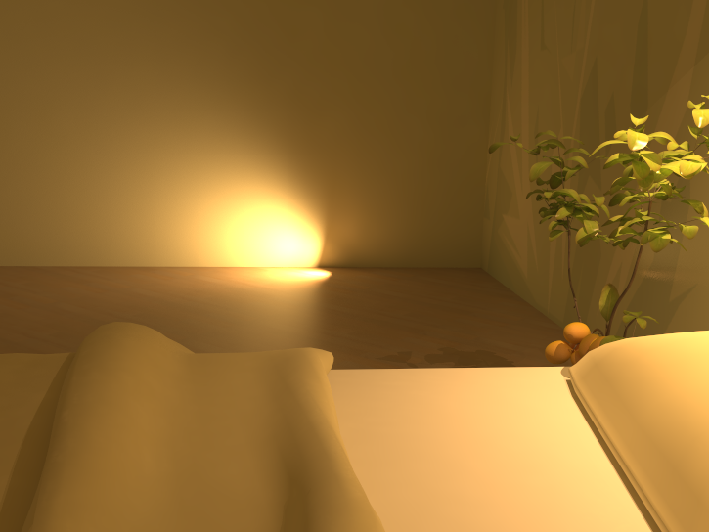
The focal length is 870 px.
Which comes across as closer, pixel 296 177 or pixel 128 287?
pixel 128 287

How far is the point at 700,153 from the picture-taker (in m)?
2.51

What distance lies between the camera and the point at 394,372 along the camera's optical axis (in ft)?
5.65

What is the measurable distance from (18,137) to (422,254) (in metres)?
2.13

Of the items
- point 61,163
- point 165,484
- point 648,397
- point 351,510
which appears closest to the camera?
point 351,510

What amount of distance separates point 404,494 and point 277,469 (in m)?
0.19

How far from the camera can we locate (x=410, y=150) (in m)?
4.51

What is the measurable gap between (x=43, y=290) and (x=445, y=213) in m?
2.05

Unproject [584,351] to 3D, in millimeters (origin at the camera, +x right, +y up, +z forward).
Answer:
(538, -200, 2038)

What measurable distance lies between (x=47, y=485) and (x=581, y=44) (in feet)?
9.50

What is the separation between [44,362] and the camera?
158cm

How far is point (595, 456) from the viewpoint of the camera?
1.36m

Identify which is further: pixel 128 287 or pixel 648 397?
pixel 128 287

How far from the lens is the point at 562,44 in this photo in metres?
3.54

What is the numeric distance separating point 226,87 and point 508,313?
180 cm

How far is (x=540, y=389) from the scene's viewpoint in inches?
64.9

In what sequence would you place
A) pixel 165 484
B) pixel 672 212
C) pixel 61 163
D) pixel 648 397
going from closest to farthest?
pixel 165 484, pixel 648 397, pixel 672 212, pixel 61 163

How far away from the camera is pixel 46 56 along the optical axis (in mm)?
4171

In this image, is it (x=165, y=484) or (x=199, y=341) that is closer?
(x=165, y=484)

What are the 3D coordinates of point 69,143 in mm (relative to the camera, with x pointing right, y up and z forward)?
(-1406, 606, 4269)

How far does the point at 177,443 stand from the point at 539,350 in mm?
2186

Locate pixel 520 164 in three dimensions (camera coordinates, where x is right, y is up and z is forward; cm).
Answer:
(78, 47, 405)

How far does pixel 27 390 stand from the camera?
1443mm
